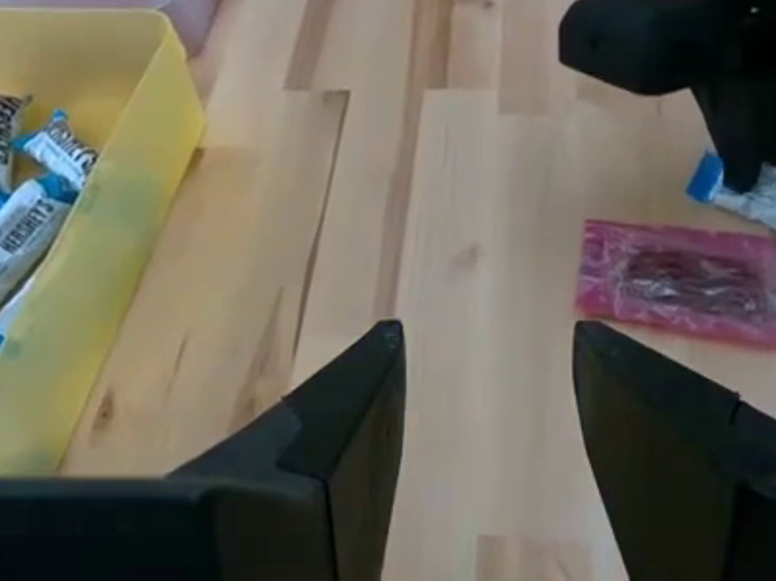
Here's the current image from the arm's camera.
**Question:** In tool terms, how much left/right and up/down until the tool tip points at the yellow bin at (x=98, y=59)?
a. right: 0.202 metres, up: 0.029 metres
b. left: 0.202 metres, down: 0.029 metres
c. right: 0.202 metres, down: 0.029 metres
d. left: 0.202 metres, up: 0.029 metres
**Answer:** d

